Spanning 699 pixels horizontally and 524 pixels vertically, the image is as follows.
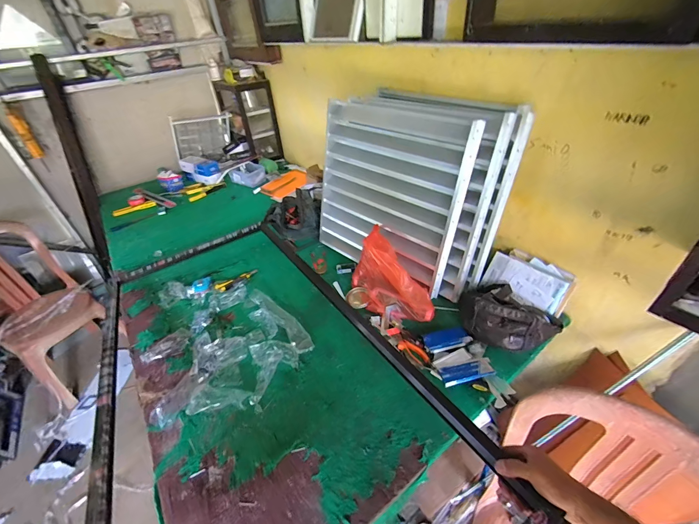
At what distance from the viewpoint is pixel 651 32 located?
564 millimetres

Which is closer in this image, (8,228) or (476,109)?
(476,109)

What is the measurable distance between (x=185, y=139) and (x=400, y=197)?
1.858 m

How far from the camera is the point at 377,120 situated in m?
1.103

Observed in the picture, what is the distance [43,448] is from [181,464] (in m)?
1.265

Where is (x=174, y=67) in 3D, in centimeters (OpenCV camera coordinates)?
(-115.6, -128.4, 201.6)

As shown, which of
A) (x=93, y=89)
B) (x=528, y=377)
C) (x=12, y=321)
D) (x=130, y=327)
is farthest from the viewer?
(x=93, y=89)

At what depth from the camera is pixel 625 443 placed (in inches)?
25.02

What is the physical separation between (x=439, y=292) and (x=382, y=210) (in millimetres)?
366

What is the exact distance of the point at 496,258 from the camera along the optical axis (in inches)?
43.16

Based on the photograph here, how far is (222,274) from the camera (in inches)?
51.47

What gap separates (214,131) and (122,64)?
0.606m

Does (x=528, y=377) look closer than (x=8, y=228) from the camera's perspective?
Yes

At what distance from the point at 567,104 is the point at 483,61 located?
27.8cm

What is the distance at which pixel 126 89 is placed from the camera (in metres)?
1.921

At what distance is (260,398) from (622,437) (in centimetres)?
84.6

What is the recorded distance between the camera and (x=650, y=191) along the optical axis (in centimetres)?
78.2

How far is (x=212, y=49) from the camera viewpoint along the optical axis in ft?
6.918

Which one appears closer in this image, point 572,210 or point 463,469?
point 572,210

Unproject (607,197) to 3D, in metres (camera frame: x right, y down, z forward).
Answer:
(0.736, -0.183, 0.870)

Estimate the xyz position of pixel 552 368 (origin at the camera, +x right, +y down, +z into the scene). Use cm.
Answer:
(79.4, 41.5, 119.5)

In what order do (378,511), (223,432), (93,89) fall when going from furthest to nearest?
(93,89)
(223,432)
(378,511)

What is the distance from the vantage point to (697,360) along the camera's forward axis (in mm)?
806
